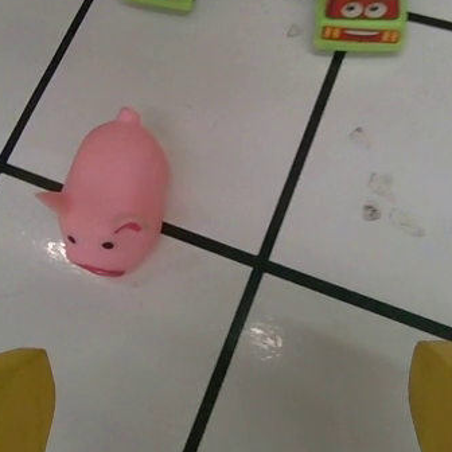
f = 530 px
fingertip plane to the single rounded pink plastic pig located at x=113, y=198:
6.6 cm.
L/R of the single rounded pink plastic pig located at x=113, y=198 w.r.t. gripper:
Left.
